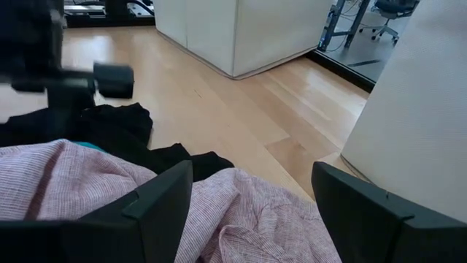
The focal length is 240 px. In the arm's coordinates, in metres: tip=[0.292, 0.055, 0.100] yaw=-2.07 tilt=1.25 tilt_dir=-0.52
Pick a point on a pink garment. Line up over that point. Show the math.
Pink garment: at (241, 212)
Spot straight below the gripper: (243, 244)
Gap right in the picture ≈ -0.002 m
Gap up in the picture ≈ 0.020 m
Picture right, in the arm's axes = (cos(yaw), sin(yaw)) = (cos(-2.07), sin(-2.07)) = (-0.479, -0.878)
Picture up, in the arm's axes = (-sin(yaw), cos(yaw)) = (0.878, -0.479)
Move = gap right * picture right + gap up * picture up = -0.002 * (-0.479, -0.878) + 0.020 * (0.878, -0.479) = (0.019, -0.008) m
Target = tip + move = (0.292, 0.055) + (0.019, -0.008) = (0.311, 0.047) m
Length of the move = sqrt(0.019^2 + (-0.008)^2) = 0.021 m
Lined up to begin with (within 0.02 m)? 0.021 >= 0.02, so no
